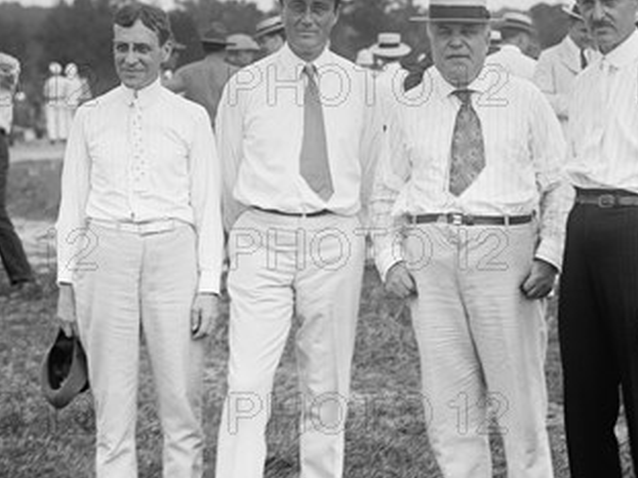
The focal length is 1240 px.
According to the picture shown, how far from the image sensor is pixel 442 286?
14.6 ft

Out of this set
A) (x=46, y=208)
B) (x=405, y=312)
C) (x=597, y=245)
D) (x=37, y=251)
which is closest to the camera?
(x=597, y=245)

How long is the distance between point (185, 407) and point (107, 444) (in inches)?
13.1

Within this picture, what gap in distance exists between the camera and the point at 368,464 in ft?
18.9

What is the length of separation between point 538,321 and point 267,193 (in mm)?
1107

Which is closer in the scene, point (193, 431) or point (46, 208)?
point (193, 431)

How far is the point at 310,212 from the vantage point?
4.59 metres

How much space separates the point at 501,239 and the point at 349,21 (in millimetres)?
28333

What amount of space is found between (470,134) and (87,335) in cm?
162

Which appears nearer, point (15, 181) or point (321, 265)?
point (321, 265)

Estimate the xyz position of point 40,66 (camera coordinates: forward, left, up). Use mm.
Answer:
(42185, 9329, 5800)

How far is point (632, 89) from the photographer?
4.10m

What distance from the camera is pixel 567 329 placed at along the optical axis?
4.26 metres

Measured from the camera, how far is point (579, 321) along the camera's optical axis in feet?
13.8

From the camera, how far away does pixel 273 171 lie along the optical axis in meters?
4.62

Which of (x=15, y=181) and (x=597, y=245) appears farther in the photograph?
(x=15, y=181)

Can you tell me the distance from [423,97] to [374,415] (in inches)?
98.2

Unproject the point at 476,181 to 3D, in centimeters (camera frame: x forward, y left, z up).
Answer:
(442, -57, 21)

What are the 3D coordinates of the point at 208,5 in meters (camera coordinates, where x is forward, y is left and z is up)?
(46.59, 4.16, 8.80)

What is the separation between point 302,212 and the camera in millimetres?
4591

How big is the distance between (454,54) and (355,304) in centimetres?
103

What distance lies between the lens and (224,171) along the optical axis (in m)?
4.90

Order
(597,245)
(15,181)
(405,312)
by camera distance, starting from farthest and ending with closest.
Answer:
(15,181) > (405,312) > (597,245)
